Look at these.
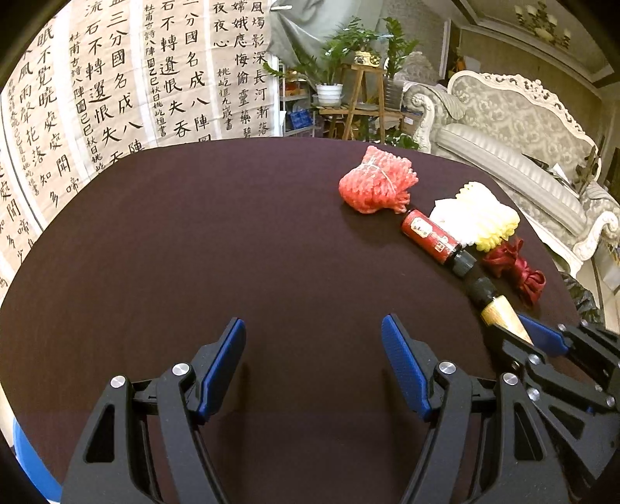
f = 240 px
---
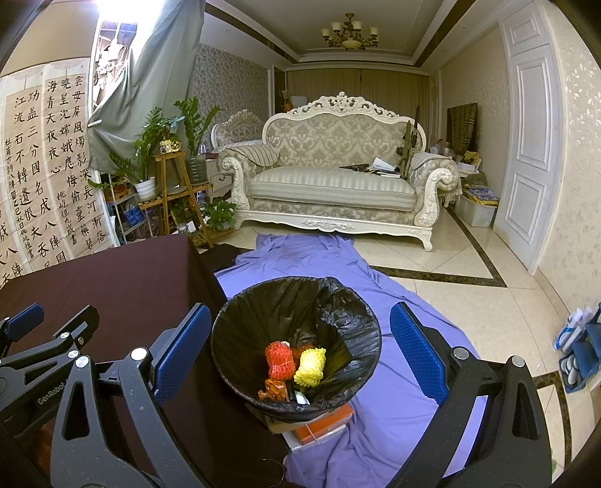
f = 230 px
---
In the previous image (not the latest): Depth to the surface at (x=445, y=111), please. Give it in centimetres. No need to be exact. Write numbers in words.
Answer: One hundred twenty-three centimetres.
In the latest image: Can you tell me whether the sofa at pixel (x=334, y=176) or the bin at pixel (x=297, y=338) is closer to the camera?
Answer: The bin.
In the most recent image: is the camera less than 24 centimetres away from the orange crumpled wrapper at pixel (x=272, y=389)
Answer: No.
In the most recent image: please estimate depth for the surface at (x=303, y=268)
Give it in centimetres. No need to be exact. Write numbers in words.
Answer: One hundred forty-two centimetres.
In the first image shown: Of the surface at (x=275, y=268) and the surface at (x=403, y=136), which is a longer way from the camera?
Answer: The surface at (x=403, y=136).
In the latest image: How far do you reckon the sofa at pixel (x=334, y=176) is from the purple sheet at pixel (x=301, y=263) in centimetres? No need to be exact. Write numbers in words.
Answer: Sixty-six centimetres.
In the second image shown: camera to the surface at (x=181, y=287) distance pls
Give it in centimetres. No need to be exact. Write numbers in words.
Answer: Thirty-two centimetres.
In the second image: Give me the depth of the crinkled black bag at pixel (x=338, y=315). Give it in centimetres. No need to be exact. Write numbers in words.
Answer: Forty-one centimetres.
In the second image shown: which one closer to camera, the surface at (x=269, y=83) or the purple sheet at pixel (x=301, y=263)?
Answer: The purple sheet at pixel (x=301, y=263).
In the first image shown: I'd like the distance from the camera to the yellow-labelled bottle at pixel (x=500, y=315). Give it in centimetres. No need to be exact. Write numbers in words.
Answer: Twelve centimetres.
